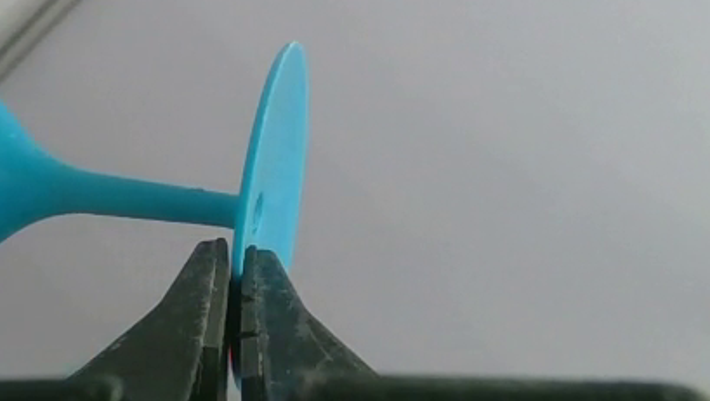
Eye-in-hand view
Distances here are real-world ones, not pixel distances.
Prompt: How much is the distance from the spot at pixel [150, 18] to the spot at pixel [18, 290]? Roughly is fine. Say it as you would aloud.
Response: Thirty-eight centimetres

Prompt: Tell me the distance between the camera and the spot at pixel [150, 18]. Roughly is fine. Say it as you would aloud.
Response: Eighty-four centimetres

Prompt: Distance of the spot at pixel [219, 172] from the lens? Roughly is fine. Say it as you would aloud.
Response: Eighty-six centimetres

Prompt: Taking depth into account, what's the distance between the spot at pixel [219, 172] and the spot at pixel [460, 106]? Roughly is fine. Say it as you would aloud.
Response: Twenty-eight centimetres

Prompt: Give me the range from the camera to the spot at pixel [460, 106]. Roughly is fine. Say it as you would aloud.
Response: Eighty-four centimetres

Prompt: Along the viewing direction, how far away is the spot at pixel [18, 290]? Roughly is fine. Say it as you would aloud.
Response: Eighty-nine centimetres

